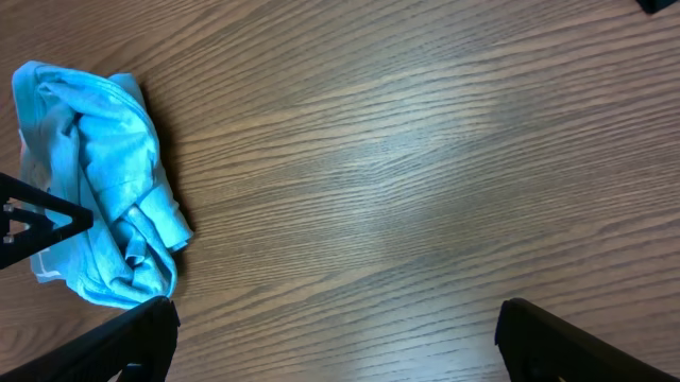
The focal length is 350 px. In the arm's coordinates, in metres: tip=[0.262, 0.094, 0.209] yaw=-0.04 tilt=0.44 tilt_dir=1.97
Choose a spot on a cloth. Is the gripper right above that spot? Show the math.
Cloth: at (90, 160)
Going straight down, the gripper lands at: (385, 221)
Error right in the picture ≈ -0.262 m
Error up in the picture ≈ 0.053 m
Picture right, in the arm's axes = (cos(yaw), sin(yaw)) = (cos(-0.04), sin(-0.04)) = (0.999, -0.040)
Picture up, in the arm's axes = (-sin(yaw), cos(yaw)) = (0.040, 0.999)
Move = error right * picture right + error up * picture up = -0.262 * (0.999, -0.040) + 0.053 * (0.040, 0.999) = (-0.260, 0.063) m
New position = tip + move = (0.262, 0.094) + (-0.260, 0.063) = (0.002, 0.157) m
Distance to move = sqrt((-0.260)^2 + 0.063^2) = 0.268 m
Lined up (within 0.02 m)? 0.268 >= 0.02, so no
